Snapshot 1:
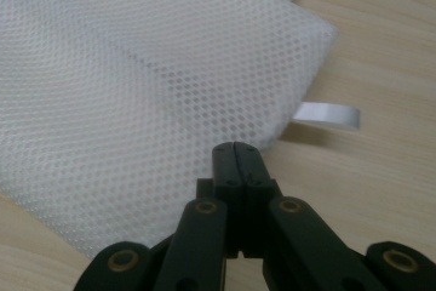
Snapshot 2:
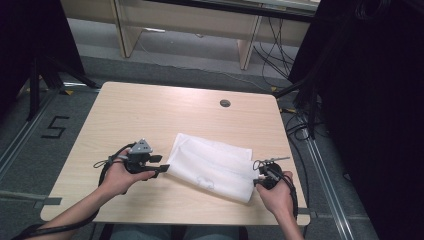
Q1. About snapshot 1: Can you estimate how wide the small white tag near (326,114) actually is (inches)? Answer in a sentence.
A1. I'd say 0.5 inches.

